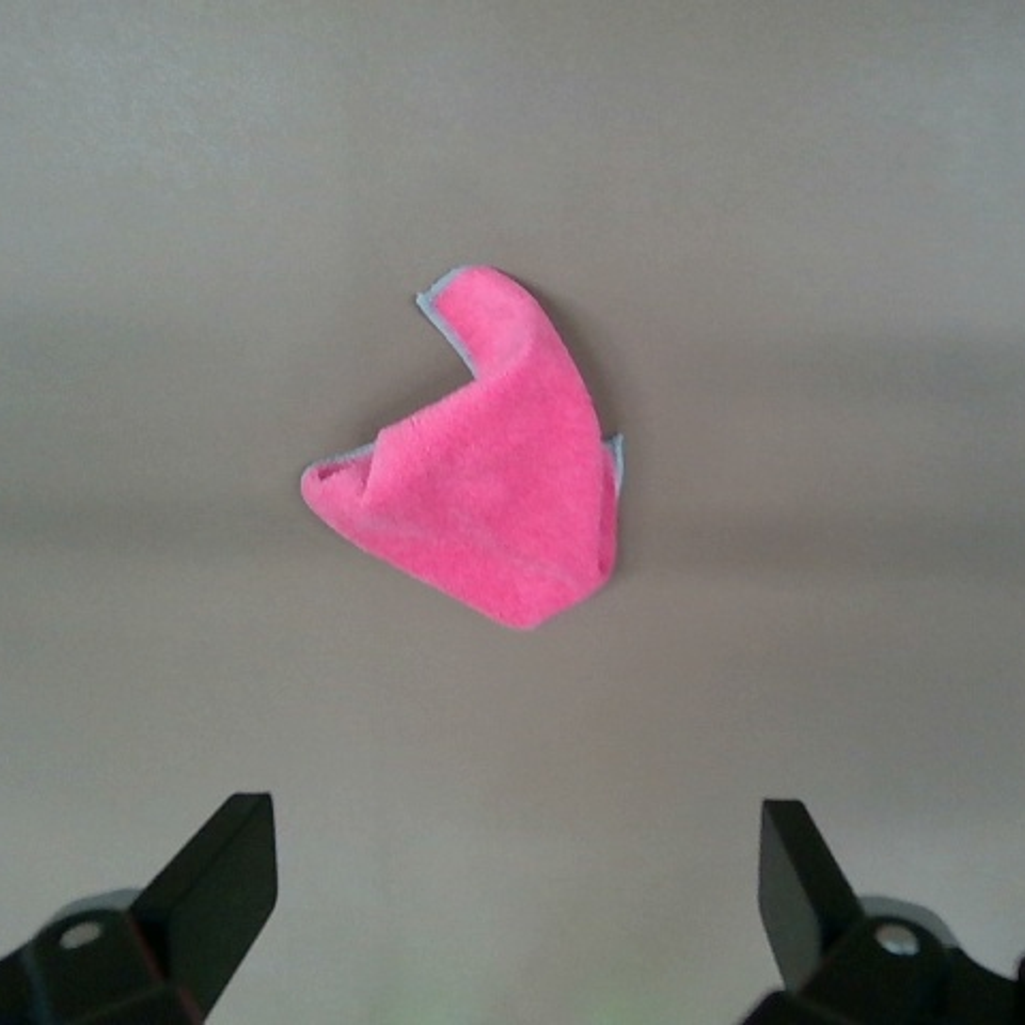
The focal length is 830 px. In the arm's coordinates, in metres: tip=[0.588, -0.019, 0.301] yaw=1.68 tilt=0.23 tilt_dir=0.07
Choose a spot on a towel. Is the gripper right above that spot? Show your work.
Towel: pixel (485, 492)
Going straight down, the gripper lands at: (556, 457)
Gap right in the image ≈ -0.037 m
Gap up in the image ≈ -0.019 m
Image right, in the arm's axes = (cos(yaw), sin(yaw)) = (cos(1.68), sin(1.68)) = (-0.109, 0.994)
Image up, in the arm's axes = (-sin(yaw), cos(yaw)) = (-0.994, -0.109)
Move = gap right × image right + gap up × image up = -0.037 × (-0.109, 0.994) + (-0.019) × (-0.994, -0.109) = (0.023, -0.035) m
Target = tip + move = (0.588, -0.019) + (0.023, -0.035) = (0.611, -0.054) m
Length of the move = √(0.023² + (-0.035)²) = 0.042 m
Lined up (within 0.02 m)? 0.042 ≥ 0.02, so no
